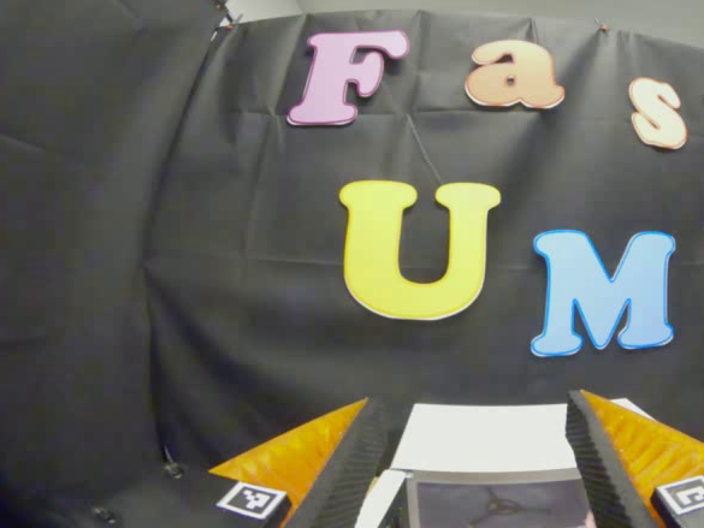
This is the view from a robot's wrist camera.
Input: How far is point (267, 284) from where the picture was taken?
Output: The camera is 85.8 cm from point (267, 284).
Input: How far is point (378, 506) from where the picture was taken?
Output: The camera is 37.6 cm from point (378, 506).
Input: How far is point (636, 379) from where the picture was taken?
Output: The camera is 67.2 cm from point (636, 379).
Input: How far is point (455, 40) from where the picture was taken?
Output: The camera is 87.8 cm from point (455, 40).
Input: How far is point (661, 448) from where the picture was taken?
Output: The camera is 7.7 cm from point (661, 448).
